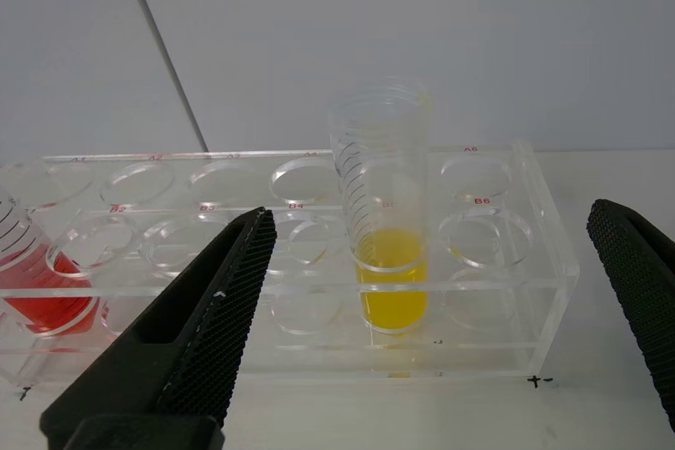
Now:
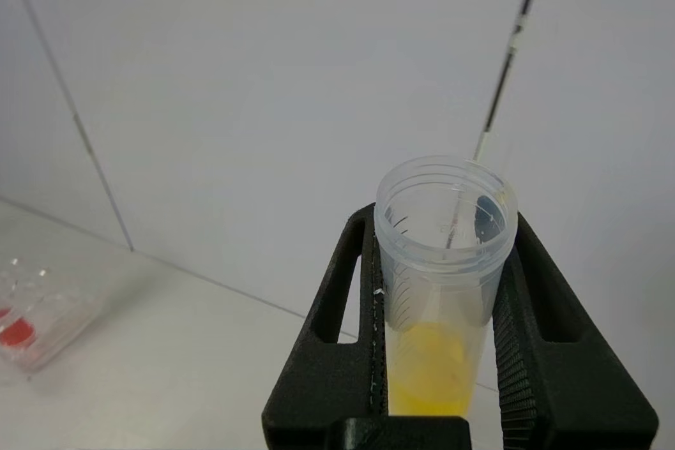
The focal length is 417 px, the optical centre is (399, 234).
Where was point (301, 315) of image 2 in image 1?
[18, 166]
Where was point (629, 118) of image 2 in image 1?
out of view
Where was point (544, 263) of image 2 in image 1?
on the gripper
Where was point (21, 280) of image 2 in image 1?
out of view
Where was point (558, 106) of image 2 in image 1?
out of view
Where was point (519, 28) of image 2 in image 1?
out of view
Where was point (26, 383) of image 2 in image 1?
out of view
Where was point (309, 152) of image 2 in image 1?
out of view
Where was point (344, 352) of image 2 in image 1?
on the gripper
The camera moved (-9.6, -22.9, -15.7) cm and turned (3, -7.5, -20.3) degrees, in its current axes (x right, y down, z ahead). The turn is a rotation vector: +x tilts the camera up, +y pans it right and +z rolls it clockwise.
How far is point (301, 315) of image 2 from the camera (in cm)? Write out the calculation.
Same point in image 1: (18, 166)
Lens distortion: small
With the camera's turn undone = (18, 166) rotated by (-3, 7.5, 20.3) degrees = (148, 88)
Disparity in y = 88 - 315 = -227 px
Pixels from centre = 88 - 234 = -146 px
Depth = (focal length · move down - pixels from centre · move ahead) / disparity = (417 · (-22.9) - (-146) · (-15.7)) / (-227) = (-9549.3 - 2292.2) / (-227) = -11841.5 / (-227) = 52.2 cm
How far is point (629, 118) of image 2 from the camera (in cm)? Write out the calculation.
Same point in image 1: out of view, so can't triangulate
Estimated depth ≈ 25.2 cm
